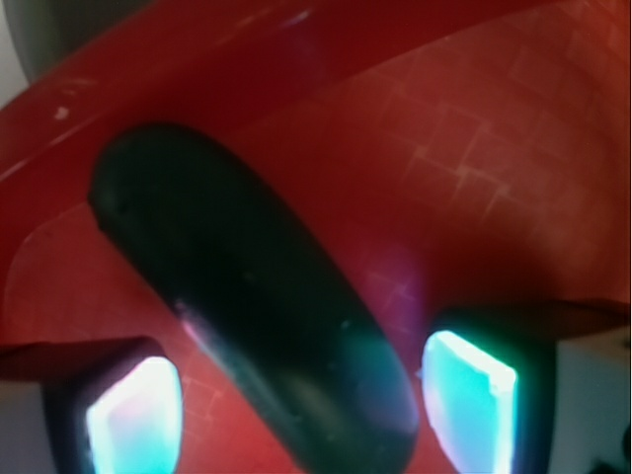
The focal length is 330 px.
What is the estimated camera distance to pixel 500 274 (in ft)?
0.25

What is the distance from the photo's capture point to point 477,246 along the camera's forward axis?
2.99 inches

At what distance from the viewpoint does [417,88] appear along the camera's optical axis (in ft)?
0.23

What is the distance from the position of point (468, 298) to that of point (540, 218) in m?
0.03

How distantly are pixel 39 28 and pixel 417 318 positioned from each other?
107 millimetres

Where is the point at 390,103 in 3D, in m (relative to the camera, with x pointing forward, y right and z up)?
(0.070, 0.020, 0.030)

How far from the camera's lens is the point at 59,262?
0.253 feet

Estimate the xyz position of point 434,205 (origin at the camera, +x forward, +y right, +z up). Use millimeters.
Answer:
(74, 31, 8)

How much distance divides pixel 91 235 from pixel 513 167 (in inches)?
3.90

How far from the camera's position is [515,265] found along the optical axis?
0.08m

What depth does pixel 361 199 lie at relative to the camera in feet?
0.24

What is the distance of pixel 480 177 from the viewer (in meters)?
0.07

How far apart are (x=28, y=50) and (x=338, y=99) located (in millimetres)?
67

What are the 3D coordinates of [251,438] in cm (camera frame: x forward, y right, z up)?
(8.5, -1.3, -5.3)

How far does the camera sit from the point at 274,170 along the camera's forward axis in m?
0.07

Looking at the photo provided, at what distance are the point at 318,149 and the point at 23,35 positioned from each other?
0.226 feet

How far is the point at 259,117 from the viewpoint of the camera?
71 mm
